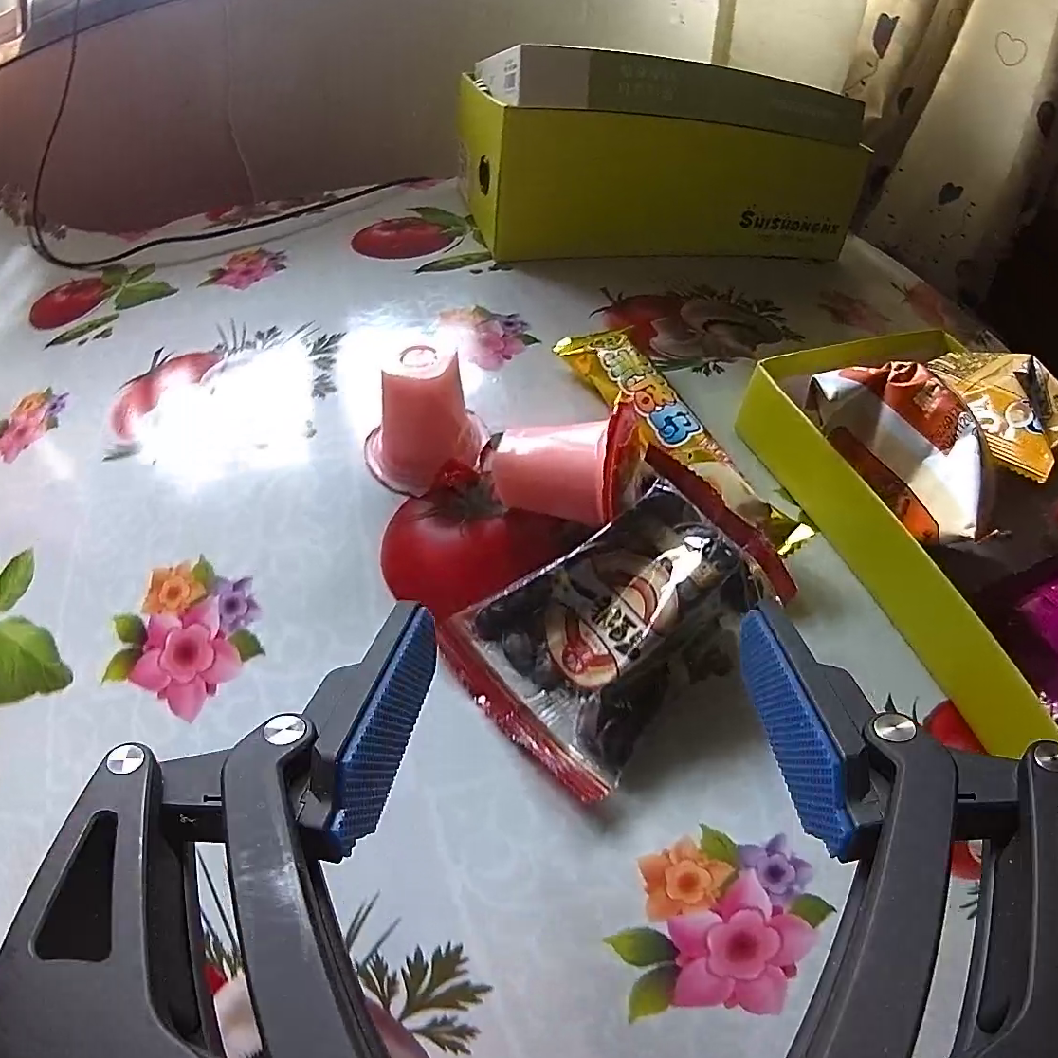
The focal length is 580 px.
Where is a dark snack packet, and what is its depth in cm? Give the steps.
Location: (574, 655)
Endpoints: (503, 731), (711, 523)
Size in the image = √((711 - 503)² + (731 - 523)²) = 294 px
True size ≈ 8.1 cm
Depth = focal length × true size / size in the image = 580 × 8.1 / 294 = 16.0 cm
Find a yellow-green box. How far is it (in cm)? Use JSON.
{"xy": [552, 180], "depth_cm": 30.2}
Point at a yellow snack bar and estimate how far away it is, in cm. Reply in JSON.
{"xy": [605, 359], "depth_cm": 23.3}
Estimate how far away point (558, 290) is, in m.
0.31
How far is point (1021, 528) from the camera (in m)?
0.18
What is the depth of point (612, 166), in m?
0.30
